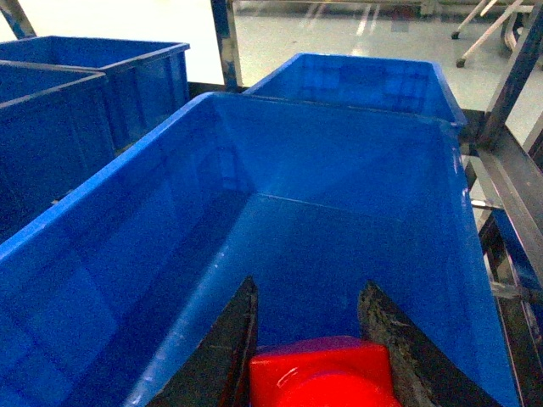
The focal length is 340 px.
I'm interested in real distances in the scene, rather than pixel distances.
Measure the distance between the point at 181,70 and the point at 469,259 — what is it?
34.44 inches

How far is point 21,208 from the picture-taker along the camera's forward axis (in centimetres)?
51.9

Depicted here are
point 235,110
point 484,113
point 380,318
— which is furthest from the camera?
point 484,113

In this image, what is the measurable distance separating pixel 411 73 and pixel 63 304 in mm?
812

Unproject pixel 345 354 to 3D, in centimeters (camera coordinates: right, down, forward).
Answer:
(1.5, 3.2, 7.5)

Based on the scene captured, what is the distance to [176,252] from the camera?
0.460m

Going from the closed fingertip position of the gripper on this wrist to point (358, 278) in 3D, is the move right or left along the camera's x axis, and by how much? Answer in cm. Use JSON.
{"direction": "right", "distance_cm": 9.4}

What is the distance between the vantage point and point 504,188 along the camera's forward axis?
0.671 meters

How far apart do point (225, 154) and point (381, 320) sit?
47.3 cm

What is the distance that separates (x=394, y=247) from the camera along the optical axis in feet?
1.522

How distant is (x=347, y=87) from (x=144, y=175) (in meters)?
0.628

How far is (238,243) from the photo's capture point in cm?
47.5

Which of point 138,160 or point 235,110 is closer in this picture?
point 138,160

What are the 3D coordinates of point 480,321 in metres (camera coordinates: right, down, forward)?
(0.118, 0.064, 0.195)

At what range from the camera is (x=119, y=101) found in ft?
2.304

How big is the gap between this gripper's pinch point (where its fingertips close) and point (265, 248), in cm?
36.9

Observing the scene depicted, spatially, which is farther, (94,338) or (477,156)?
(477,156)

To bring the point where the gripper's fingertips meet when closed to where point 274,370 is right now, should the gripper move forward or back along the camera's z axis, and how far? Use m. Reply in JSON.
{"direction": "back", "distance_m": 0.027}

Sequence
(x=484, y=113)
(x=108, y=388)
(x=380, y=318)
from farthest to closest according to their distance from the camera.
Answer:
(x=484, y=113) → (x=108, y=388) → (x=380, y=318)

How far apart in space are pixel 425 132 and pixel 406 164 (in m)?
0.047

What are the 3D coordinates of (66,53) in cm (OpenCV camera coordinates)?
(-61.6, -46.7, 99.7)

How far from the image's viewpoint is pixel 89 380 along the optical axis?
326 mm

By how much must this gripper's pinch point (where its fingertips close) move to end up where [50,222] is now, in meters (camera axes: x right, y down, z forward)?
(-0.180, -0.015, 0.157)

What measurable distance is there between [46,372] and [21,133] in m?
0.374

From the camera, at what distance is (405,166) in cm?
45.3

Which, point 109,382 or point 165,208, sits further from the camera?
point 165,208

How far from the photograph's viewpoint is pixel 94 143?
0.645 meters
